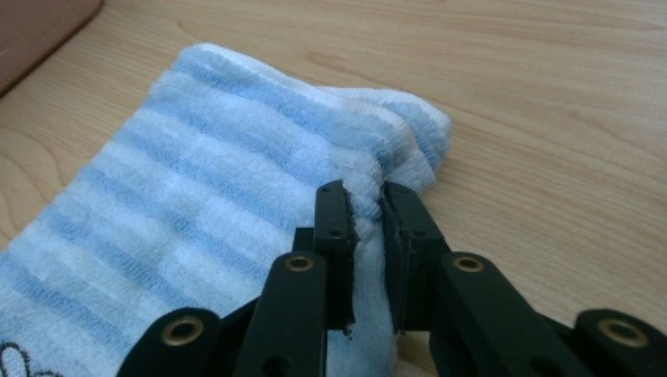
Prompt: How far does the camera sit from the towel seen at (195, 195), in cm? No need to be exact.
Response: roughly 10 centimetres

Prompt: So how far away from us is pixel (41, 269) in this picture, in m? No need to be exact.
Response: roughly 0.09 metres

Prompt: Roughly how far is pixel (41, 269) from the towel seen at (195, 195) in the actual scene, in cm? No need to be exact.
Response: roughly 4 centimetres

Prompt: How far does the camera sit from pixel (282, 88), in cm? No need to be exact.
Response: roughly 11 centimetres

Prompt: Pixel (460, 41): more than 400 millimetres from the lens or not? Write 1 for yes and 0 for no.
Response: 0

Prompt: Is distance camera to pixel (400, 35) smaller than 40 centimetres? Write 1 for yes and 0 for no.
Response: 1

